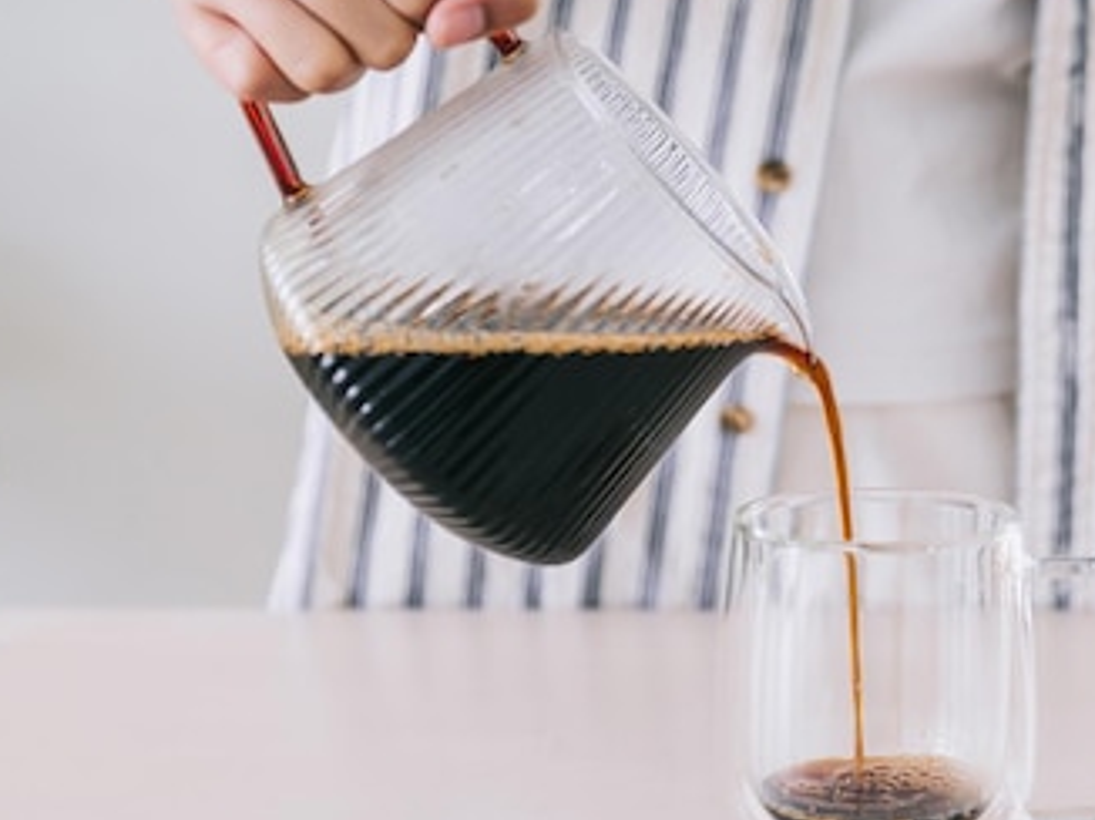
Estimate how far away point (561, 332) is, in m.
0.65
